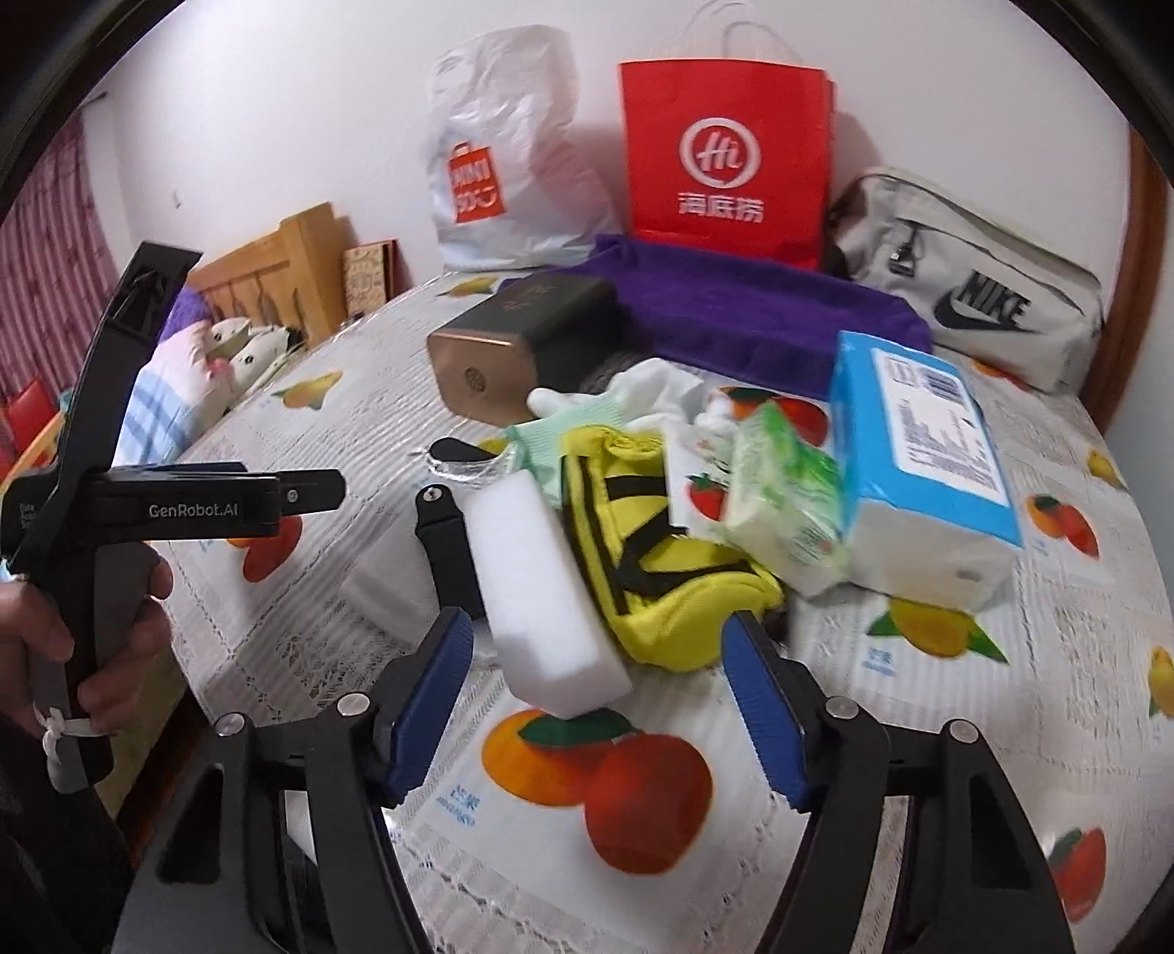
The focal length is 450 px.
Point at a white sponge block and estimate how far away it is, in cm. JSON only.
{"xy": [560, 660], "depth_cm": 12.4}
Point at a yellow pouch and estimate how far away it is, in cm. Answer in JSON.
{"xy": [666, 594], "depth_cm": 15.3}
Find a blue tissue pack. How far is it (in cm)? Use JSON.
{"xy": [931, 528], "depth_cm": 14.2}
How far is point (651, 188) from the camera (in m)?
0.430
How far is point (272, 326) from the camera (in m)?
1.006
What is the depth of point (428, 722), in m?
0.078
